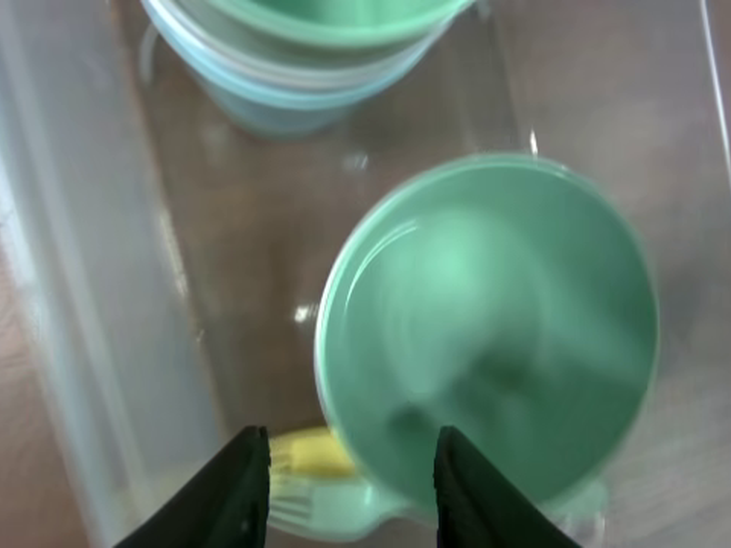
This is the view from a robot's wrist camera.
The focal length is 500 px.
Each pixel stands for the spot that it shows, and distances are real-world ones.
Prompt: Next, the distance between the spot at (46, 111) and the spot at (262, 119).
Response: around 8.0cm

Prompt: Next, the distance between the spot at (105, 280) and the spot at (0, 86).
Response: around 8.1cm

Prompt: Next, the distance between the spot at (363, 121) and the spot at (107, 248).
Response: around 11.4cm

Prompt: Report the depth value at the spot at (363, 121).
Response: around 20.7cm

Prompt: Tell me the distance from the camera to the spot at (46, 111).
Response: around 18.2cm

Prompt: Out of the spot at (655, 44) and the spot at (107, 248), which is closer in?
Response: the spot at (107, 248)

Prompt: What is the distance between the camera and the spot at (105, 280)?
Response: around 18.9cm

